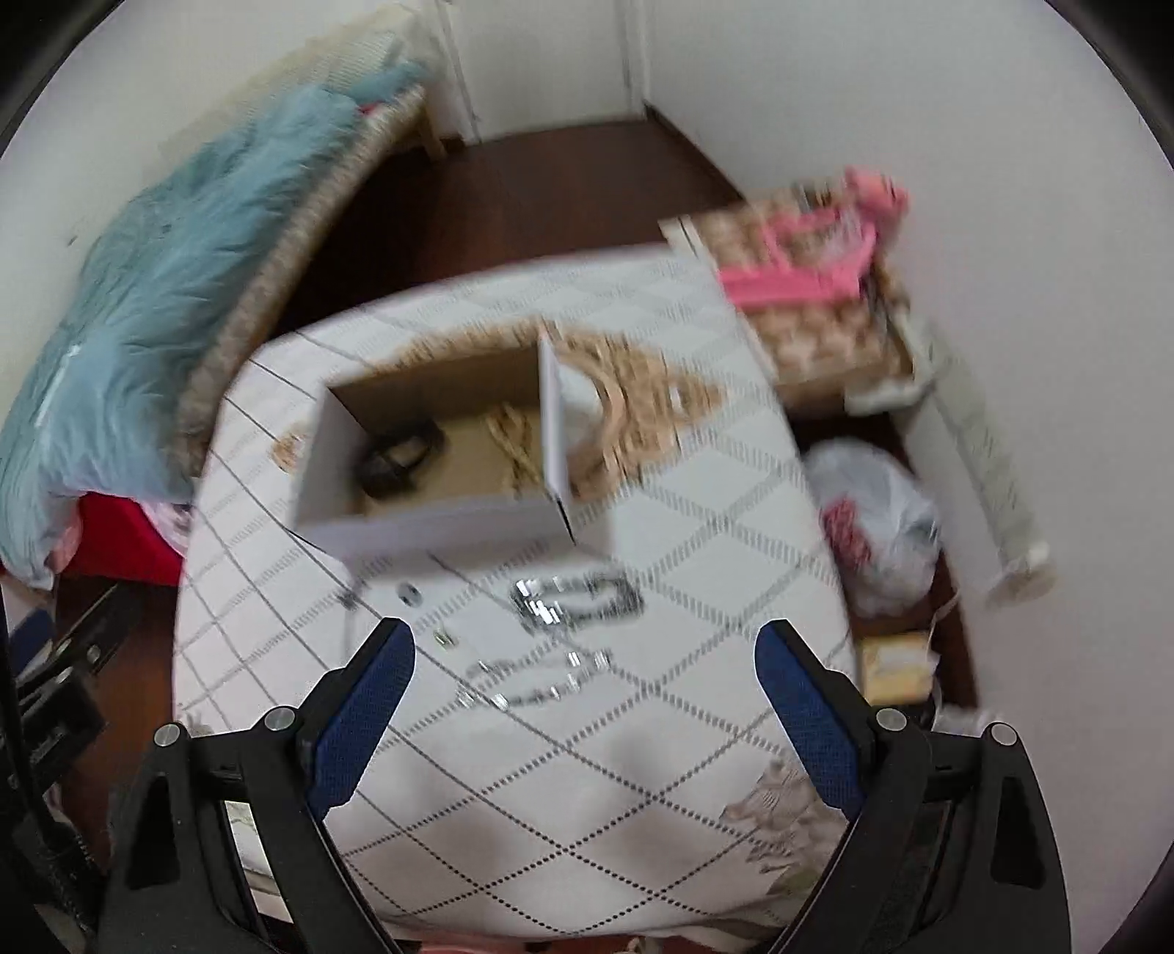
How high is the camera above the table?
It's 27.6 cm up.
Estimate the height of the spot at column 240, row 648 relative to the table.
Its height is 0.0 cm.
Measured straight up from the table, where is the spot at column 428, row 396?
It's 3.4 cm up.
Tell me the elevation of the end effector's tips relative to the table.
I'd estimate 14.4 cm.
